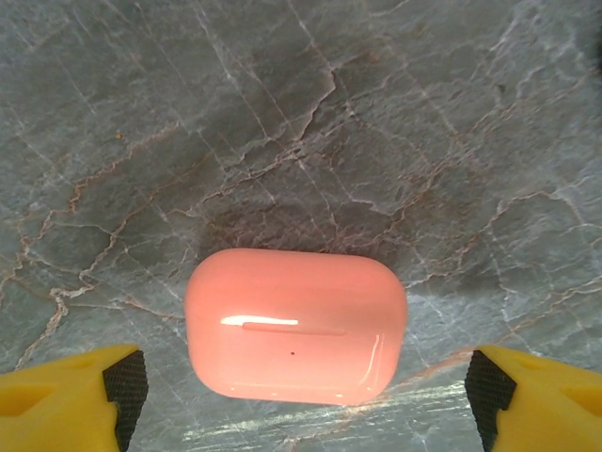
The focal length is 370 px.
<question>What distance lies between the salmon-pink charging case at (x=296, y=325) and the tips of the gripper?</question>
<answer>1.0 centimeters.</answer>
